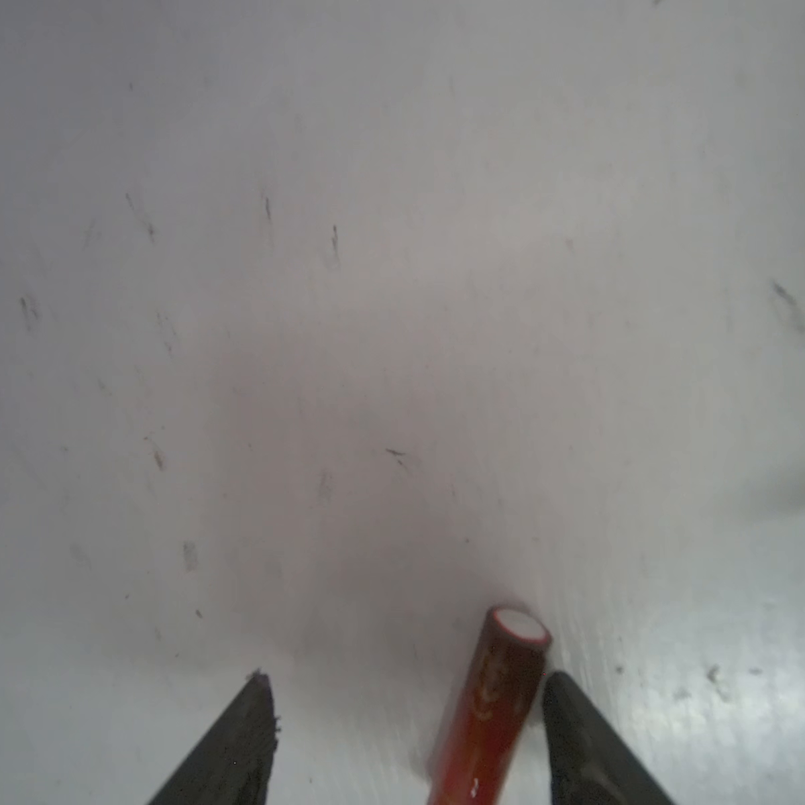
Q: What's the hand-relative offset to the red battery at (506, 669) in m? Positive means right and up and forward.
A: [+0.027, +0.007, -0.004]
